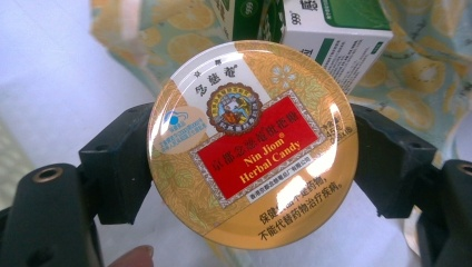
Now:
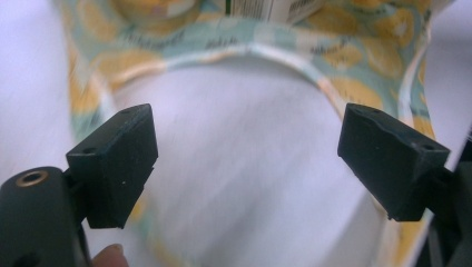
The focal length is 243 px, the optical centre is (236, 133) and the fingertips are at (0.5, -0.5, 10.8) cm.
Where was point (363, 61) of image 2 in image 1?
[400, 119]
